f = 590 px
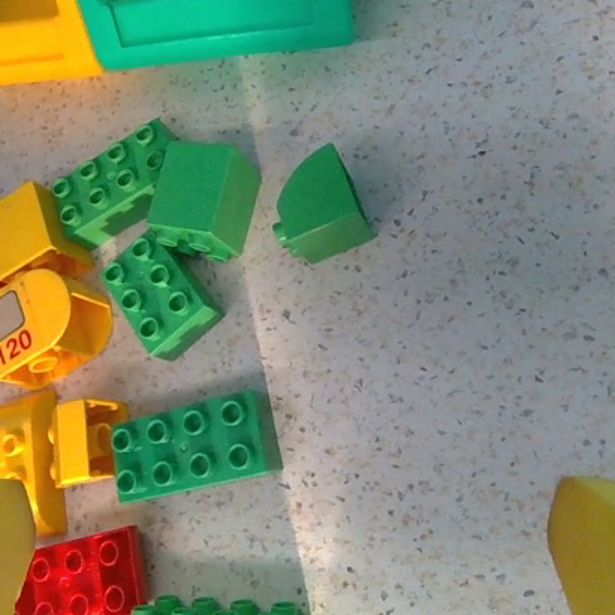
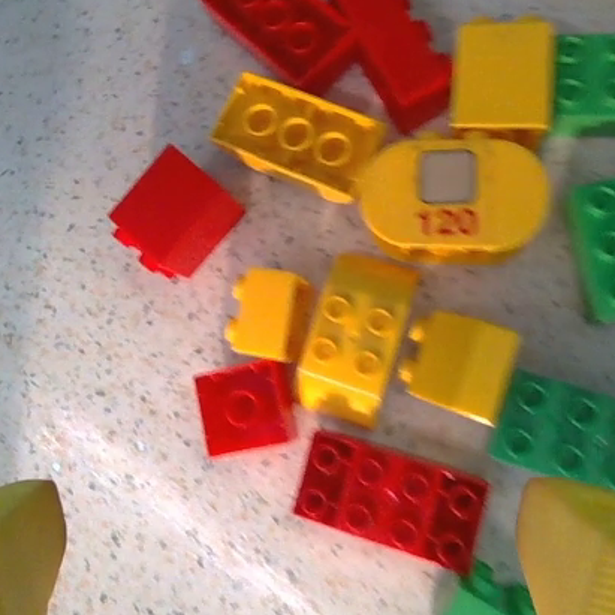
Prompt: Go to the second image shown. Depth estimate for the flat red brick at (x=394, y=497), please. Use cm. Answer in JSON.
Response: {"estimate_cm": 20.2}

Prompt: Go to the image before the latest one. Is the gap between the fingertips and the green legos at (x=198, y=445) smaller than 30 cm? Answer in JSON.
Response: {"estimate": true}

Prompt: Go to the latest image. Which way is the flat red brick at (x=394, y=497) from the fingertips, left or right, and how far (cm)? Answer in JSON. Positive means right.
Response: {"right_cm": 3.8}

